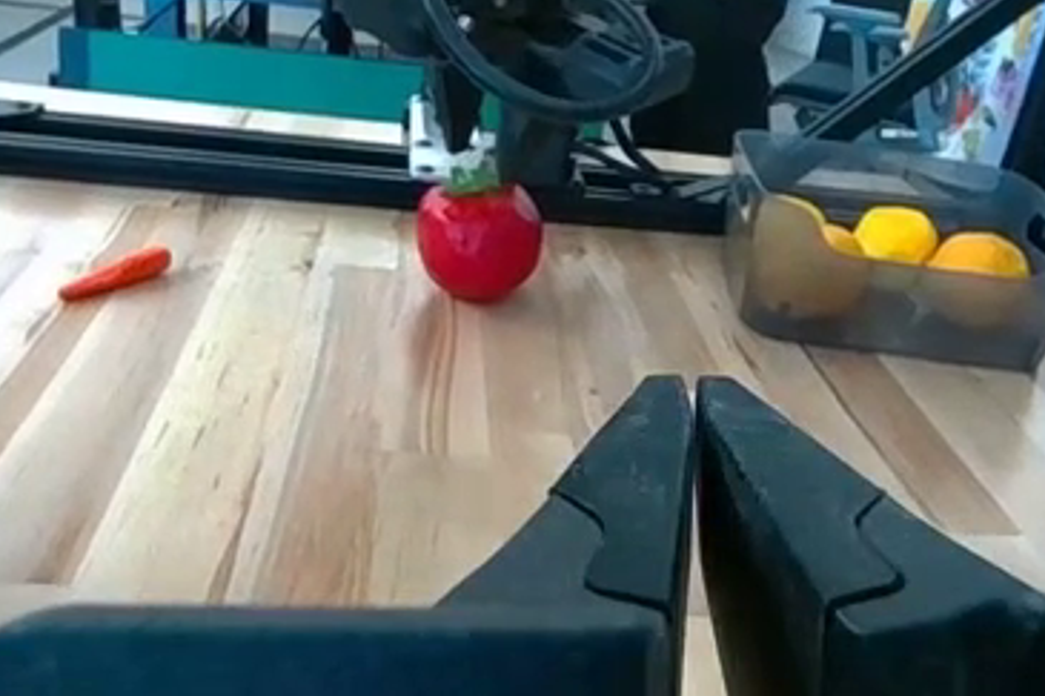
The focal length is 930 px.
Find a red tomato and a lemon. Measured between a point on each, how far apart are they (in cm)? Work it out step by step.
Red tomato: at (476, 227), depth: about 47.7 cm
Lemon: at (888, 227), depth: about 57.2 cm
Offset across the image: about 24.0 cm
Depth offset = 57.2 - 47.7 = 9.5 cm
Distance = sqrt(offset across the image^2 + depth offset^2) = sqrt(24.0^2 + 9.5^2) = 25.8 cm
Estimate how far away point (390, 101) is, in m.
1.541
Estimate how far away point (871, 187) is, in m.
0.619
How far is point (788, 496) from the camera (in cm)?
7.3
